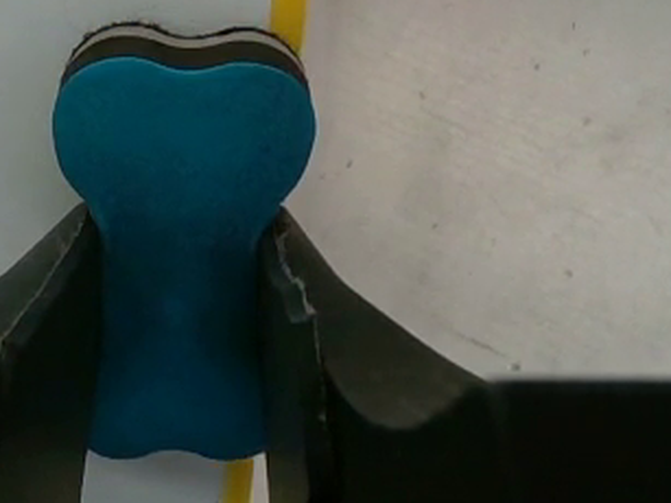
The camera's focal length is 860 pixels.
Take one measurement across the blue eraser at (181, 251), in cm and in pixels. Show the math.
True size ≈ 6.5 cm
Edges: (177, 448), (186, 37)
Size in the image = √((186 − 177)² + (448 − 37)²) = 411 px
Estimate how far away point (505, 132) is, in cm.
28.2
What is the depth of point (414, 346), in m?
0.088
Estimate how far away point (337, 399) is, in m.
0.071
